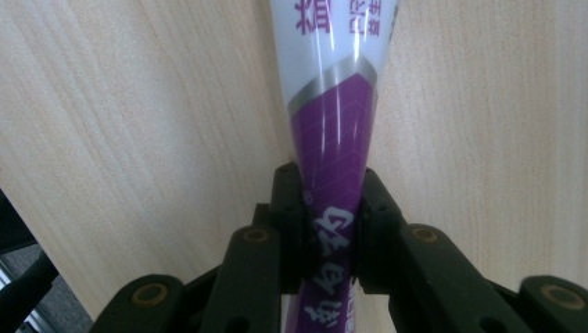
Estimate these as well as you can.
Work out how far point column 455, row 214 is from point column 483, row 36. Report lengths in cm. approximately 6.6 centimetres
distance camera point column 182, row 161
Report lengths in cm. approximately 10.9 centimetres
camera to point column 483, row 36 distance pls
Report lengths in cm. approximately 9.8 centimetres
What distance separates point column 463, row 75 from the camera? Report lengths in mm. approximately 102 millimetres
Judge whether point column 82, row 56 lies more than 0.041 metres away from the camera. yes
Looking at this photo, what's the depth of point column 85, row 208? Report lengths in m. approximately 0.114 metres
